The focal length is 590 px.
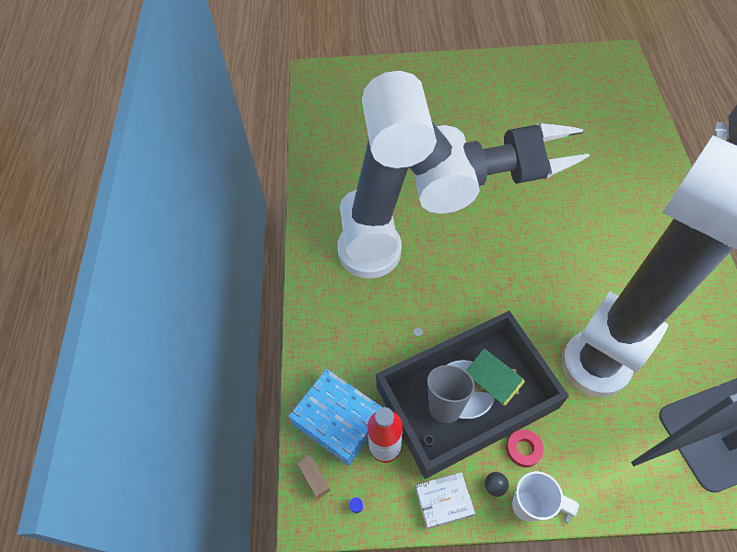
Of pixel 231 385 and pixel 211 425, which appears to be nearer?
pixel 211 425

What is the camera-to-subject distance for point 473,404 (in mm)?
1155

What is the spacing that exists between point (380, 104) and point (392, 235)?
0.315m

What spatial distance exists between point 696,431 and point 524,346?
373mm

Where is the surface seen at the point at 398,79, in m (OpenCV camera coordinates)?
(0.050, -0.328, 0.982)

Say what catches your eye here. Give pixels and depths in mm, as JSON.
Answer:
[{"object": "block", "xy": [313, 477], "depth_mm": 1071}, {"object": "box", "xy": [444, 500], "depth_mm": 1046}, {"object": "bottle", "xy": [384, 435], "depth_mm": 982}, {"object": "ball", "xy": [497, 484], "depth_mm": 1043}]

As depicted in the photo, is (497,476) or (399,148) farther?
(497,476)

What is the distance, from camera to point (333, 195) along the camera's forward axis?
1.440m

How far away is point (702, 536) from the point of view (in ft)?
5.366

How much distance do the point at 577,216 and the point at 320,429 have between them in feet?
2.549

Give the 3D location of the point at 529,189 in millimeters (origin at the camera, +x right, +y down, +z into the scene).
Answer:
(391, -212, 1432)

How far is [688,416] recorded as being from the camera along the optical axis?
1.127 m

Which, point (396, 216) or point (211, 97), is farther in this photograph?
point (211, 97)

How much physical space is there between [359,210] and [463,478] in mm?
550

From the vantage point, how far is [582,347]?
117.9 cm

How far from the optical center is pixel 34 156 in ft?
8.005

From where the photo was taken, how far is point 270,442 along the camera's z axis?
5.927 feet

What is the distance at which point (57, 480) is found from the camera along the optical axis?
696 millimetres
